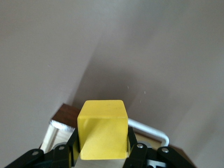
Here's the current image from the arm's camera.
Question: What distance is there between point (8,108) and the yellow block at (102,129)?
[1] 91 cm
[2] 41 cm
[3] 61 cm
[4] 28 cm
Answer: [2]

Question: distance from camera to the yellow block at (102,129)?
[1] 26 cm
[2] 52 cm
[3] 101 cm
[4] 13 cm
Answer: [4]

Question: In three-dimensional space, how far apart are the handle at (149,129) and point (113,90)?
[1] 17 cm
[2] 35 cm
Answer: [1]

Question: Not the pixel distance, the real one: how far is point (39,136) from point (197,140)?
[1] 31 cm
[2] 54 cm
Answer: [2]

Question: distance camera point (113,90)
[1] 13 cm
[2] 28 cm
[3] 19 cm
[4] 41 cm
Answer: [4]

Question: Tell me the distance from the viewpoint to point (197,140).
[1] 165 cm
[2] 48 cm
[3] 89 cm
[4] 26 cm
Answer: [2]

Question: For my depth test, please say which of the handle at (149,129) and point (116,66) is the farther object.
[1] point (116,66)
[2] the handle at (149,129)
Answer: [1]

